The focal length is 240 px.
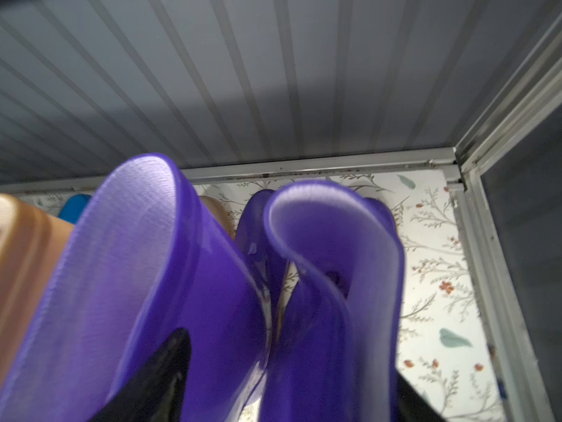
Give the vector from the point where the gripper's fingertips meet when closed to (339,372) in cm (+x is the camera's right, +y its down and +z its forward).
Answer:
(2.5, 0.4, -1.1)

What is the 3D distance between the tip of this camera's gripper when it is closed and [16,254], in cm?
12.2

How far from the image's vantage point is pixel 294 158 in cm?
42.8

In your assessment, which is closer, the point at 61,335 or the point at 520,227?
the point at 61,335

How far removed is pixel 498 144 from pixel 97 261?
17.62 inches

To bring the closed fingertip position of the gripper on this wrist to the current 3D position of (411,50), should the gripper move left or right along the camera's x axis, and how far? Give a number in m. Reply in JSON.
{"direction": "right", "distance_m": 0.138}

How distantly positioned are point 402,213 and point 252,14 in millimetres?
294

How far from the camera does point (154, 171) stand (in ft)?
0.338

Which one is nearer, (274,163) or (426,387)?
(426,387)

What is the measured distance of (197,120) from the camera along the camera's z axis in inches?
13.55

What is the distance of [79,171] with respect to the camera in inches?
19.39

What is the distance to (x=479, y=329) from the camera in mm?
286

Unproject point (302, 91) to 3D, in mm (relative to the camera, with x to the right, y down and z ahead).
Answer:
(26, -139, 296)

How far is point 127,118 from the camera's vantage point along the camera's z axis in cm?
34.5

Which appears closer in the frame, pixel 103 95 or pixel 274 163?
pixel 103 95

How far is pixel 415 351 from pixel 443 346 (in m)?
0.031

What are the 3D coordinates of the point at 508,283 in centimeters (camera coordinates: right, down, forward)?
(29.8, 8.9, 32.8)

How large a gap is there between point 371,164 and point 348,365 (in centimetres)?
34.9

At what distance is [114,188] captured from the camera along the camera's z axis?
0.337 feet

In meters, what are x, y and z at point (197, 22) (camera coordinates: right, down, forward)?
(-0.081, -0.171, 0.224)

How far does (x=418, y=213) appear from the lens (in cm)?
34.2

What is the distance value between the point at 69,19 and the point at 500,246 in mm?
576

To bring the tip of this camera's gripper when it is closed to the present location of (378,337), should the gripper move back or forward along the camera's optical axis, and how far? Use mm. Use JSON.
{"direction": "back", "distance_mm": 23}

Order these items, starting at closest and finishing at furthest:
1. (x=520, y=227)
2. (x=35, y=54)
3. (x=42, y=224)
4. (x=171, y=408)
1. (x=171, y=408)
2. (x=42, y=224)
3. (x=35, y=54)
4. (x=520, y=227)

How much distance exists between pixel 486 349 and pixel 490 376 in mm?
24

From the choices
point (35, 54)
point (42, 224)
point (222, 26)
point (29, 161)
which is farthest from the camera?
point (29, 161)

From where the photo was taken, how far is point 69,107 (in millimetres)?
325
